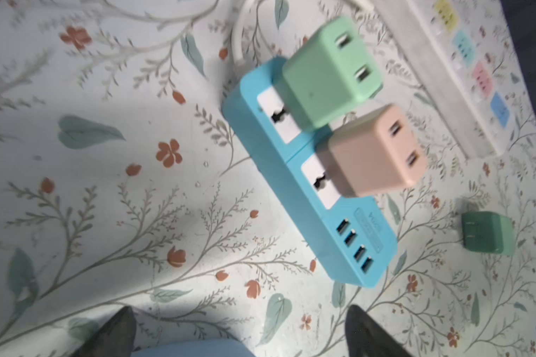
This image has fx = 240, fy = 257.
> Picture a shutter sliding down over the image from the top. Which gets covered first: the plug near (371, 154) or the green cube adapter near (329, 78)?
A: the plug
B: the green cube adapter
B
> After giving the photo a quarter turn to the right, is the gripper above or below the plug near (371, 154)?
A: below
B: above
B
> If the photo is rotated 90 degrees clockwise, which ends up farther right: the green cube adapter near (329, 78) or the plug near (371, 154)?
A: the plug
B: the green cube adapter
B
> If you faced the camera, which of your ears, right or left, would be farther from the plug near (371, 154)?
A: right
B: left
A
